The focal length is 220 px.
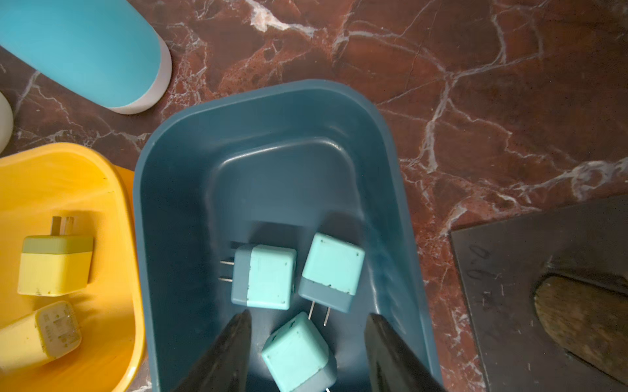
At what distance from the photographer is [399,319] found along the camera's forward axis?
155mm

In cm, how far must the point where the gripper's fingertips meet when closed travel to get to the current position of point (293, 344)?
8.5

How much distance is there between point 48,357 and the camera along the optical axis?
0.583 feet

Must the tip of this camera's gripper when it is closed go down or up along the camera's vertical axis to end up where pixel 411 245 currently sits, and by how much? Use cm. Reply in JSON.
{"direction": "up", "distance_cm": 2.5}

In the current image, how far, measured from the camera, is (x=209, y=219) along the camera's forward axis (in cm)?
19.5

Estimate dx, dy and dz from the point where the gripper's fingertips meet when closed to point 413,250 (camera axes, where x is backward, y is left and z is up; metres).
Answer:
(-0.028, -0.059, 0.023)

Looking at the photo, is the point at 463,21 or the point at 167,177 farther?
the point at 463,21

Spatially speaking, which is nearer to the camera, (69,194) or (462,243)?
(462,243)

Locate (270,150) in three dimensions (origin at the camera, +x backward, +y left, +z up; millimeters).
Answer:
(-196, 32, 39)

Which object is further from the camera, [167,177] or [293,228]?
[293,228]

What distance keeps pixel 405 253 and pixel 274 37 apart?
209mm

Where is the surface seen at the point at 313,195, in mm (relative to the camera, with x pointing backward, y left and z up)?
(-192, -6, 2)

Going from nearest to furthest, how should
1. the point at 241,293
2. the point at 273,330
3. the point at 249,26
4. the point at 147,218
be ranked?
the point at 147,218 → the point at 241,293 → the point at 273,330 → the point at 249,26

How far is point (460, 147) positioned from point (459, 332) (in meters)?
0.144

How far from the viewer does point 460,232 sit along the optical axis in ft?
0.593

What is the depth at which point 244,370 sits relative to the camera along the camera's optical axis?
85 millimetres

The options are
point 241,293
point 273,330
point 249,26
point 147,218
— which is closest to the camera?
point 147,218

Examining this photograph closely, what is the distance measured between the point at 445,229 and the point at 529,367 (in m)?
0.114

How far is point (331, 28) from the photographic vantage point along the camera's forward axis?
0.672 feet

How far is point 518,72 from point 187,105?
0.978 feet

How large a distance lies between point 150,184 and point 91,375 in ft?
0.485

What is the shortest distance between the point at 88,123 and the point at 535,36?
1.380ft

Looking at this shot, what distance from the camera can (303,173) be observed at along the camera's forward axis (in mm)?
193

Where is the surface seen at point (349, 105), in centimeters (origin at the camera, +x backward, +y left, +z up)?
(-13.7, -2.7, 5.4)

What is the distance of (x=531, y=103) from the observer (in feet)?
0.610

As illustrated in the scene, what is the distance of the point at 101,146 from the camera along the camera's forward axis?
21.6cm

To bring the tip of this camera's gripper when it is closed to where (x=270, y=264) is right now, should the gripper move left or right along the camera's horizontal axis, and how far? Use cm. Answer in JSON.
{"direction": "left", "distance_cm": 2.8}
